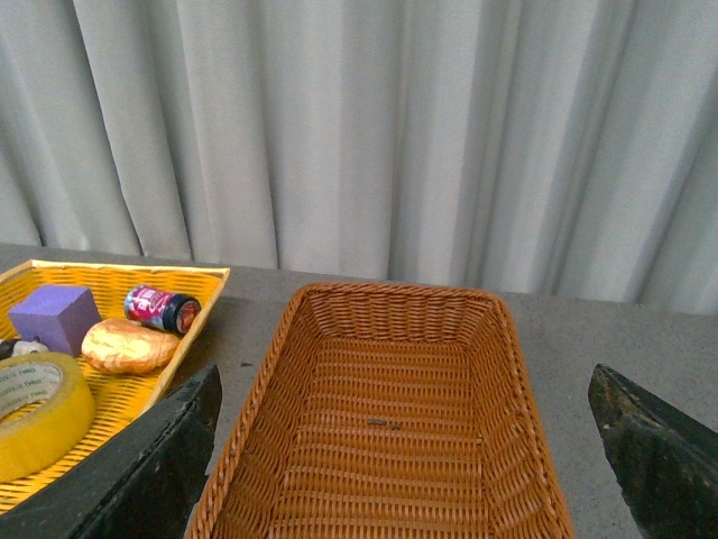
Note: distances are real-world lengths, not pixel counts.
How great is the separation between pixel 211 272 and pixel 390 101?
31.3 cm

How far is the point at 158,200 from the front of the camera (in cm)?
66.3

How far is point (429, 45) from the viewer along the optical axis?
1.726 ft

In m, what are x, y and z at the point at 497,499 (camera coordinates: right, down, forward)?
(0.109, 0.177, 0.351)

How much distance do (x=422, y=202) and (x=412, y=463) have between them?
1.183 feet

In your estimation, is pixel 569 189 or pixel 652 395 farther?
pixel 569 189

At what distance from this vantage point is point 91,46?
1.758 ft

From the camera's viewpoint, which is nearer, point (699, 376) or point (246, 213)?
point (699, 376)

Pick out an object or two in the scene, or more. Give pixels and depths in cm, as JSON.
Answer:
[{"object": "tape", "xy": [37, 412], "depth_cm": 38.1}]

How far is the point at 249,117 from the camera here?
1.883 feet

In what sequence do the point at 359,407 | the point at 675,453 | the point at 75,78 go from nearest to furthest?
the point at 675,453 → the point at 359,407 → the point at 75,78

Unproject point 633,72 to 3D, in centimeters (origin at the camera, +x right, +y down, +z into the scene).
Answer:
(32.8, -24.2, 52.9)

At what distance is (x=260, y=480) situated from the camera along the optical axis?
1.132 ft

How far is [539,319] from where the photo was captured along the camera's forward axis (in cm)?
60.5

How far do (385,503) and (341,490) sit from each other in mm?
37

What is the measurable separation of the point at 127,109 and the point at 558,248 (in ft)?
2.051

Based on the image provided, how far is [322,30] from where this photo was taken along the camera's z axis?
0.510m

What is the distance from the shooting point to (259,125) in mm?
590
